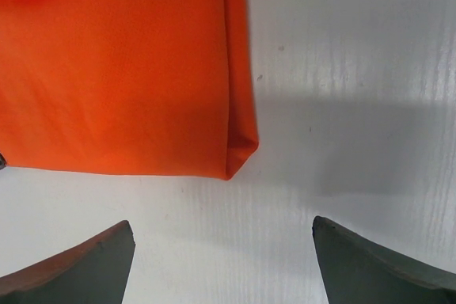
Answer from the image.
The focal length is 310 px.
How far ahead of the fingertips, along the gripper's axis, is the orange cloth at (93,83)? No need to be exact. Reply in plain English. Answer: Roughly 3 in.
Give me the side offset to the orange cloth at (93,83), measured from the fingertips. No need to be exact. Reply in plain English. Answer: 3 in to the left or so.
